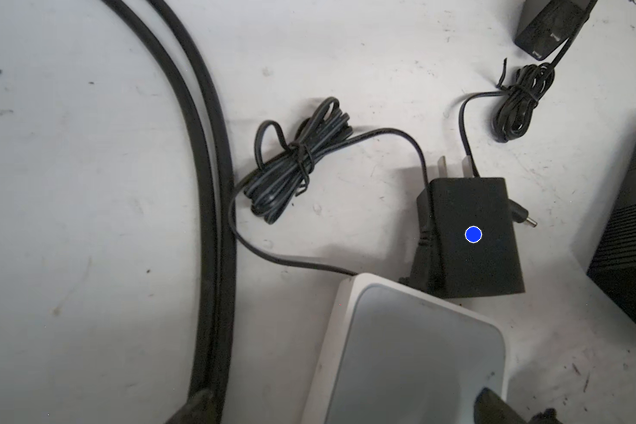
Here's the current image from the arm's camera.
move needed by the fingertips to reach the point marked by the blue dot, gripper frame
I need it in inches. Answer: right by 2, then up by 1, then forward by 2
